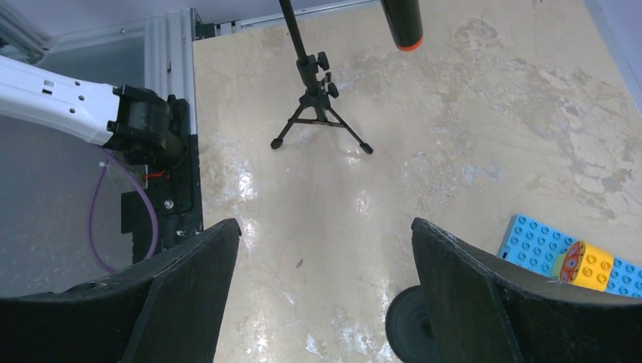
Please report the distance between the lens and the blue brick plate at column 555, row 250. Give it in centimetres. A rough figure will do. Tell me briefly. 44cm.
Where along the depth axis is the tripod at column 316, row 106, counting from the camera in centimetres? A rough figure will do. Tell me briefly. The camera is 47cm from the tripod at column 316, row 106.
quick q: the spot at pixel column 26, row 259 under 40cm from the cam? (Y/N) N
